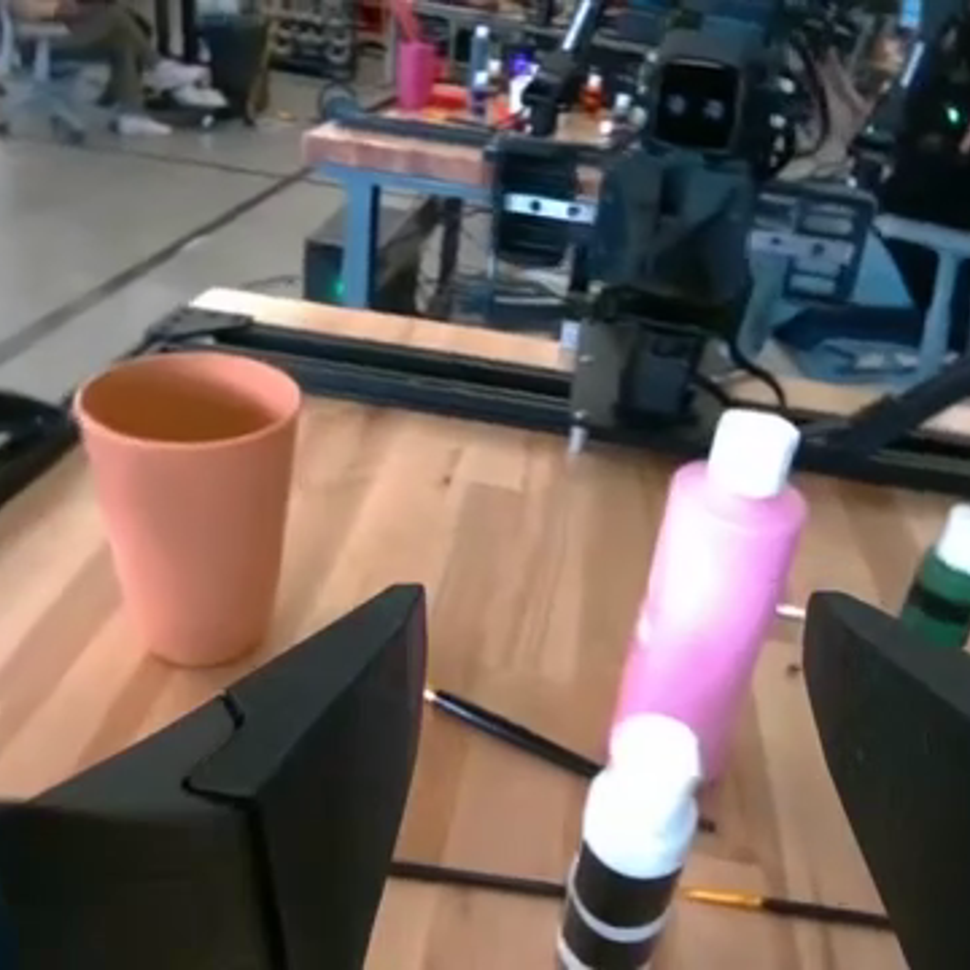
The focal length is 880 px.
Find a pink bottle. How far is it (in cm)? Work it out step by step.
Location: (736, 507)
Endpoints: (654, 569), (775, 606)
Apparent size = √((775 − 654)² + (606 − 569)²) = 127 px
Physical size ≈ 4.6 cm
Distance = focal length × physical size ÷ apparent size = 880 × 4.6 ÷ 127 = 31.9 cm
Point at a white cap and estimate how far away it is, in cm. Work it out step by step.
Location: (755, 443)
Endpoints: (742, 493), (763, 412)
Apparent size = √((763 − 742)² + (493 − 412)²) = 84 px
Physical size ≈ 2.9 cm
Distance = focal length × physical size ÷ apparent size = 880 × 2.9 ÷ 84 = 30.4 cm
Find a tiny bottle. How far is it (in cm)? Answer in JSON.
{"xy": [957, 567], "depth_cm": 40.2}
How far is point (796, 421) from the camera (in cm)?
67.1
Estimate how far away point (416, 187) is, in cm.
157.2
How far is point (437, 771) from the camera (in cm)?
36.1
